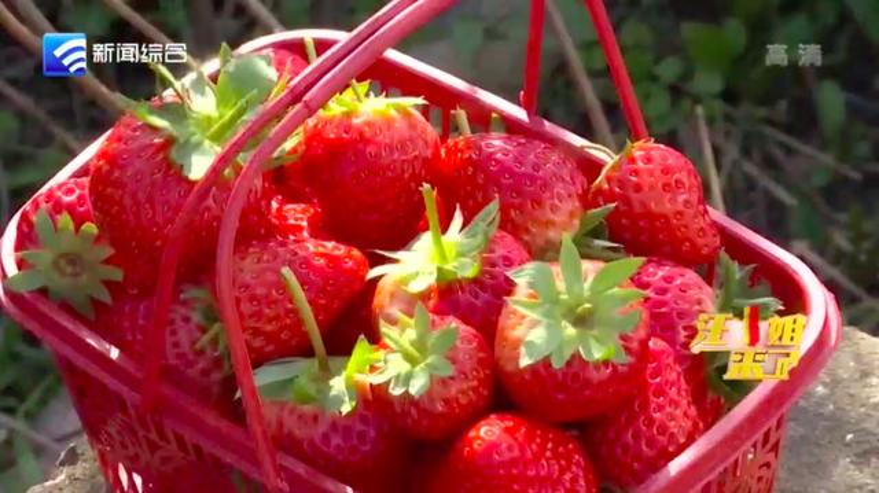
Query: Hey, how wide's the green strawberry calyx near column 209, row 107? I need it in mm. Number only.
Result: 28
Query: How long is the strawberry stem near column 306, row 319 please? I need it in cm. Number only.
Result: 2.5
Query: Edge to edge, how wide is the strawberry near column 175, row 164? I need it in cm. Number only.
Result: 3.9
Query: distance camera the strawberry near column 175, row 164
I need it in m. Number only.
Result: 0.570
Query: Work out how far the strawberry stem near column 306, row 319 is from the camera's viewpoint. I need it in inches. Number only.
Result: 21.7
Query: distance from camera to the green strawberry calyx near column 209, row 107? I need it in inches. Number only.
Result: 22.6
